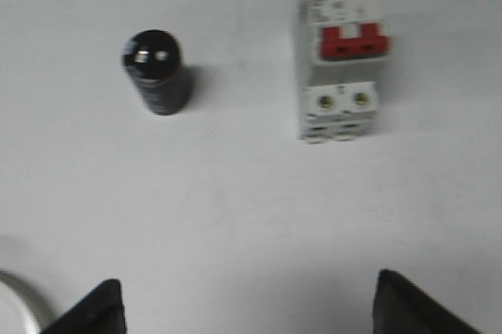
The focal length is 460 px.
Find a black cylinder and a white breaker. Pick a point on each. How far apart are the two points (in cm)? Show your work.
Black cylinder: at (153, 64), depth ≈ 23.2 cm
White breaker: at (341, 35), depth ≈ 21.6 cm
Gap in the image plane ≈ 9.1 cm
Depth gap = 23.2 - 21.6 = 1.6 cm
Total distance = √(gap in the image plane² + depth gap²) = √(9.1² + 1.6²) = 9.2 cm
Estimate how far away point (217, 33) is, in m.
0.292
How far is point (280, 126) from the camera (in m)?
0.279
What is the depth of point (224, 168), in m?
0.273
